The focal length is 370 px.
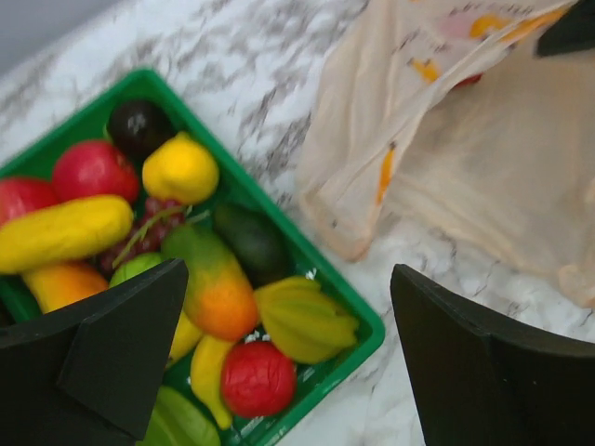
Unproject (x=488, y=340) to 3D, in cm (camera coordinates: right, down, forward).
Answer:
(3.8, 2.3, 7.3)

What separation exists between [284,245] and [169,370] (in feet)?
0.544

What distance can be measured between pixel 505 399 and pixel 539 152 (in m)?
0.433

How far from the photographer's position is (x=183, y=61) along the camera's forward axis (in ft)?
1.510

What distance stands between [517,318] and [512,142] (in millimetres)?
196

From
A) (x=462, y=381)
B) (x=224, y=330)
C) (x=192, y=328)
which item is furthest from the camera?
(x=192, y=328)

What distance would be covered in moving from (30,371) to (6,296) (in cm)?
34.1

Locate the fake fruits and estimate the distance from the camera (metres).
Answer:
(218, 287), 0.292 metres

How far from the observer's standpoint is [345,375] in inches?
11.78

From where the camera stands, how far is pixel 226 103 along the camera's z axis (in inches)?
17.37

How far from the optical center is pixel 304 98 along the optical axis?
438 mm

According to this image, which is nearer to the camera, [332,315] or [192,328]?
[332,315]

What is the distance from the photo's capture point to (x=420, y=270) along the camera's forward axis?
14.97 inches

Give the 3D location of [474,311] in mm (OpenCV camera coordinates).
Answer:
(45, 22, 93)

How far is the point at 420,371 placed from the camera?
10.8 centimetres

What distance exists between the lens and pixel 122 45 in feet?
1.547

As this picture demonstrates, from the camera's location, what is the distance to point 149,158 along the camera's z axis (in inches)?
14.12

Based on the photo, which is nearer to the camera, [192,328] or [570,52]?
[570,52]
